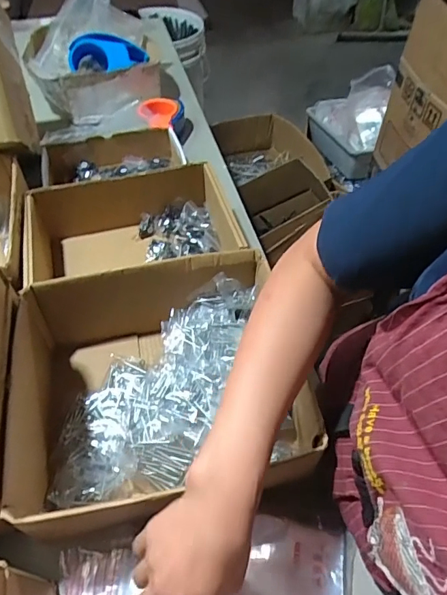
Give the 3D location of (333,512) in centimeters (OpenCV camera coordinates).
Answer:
(11.7, 23.0, 48.8)

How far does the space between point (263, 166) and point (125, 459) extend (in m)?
1.46

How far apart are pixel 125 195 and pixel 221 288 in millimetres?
269

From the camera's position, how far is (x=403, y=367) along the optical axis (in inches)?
11.82

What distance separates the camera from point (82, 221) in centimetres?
75.5

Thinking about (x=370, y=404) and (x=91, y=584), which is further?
(x=91, y=584)

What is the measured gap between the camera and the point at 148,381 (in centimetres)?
55.4

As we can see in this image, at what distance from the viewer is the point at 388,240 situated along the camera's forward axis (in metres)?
0.34

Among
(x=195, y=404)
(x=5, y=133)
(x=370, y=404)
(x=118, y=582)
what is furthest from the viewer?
(x=5, y=133)

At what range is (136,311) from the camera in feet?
2.00

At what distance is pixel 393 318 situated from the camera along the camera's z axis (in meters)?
0.32

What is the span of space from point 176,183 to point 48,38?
25.08 inches

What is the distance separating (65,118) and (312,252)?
80.1 centimetres

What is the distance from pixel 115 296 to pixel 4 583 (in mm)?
325

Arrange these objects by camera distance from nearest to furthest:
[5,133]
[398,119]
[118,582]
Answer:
[118,582], [5,133], [398,119]

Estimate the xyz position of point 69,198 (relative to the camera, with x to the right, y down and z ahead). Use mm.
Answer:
(-245, -157, 725)

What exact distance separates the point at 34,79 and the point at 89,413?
2.496 ft

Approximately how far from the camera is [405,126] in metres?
1.12

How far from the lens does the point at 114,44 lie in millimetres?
960

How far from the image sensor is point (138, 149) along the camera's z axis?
882mm

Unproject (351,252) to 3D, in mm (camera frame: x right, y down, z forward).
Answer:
(103, -36, 367)

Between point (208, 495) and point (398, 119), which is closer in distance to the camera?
point (208, 495)

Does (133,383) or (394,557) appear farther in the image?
(133,383)
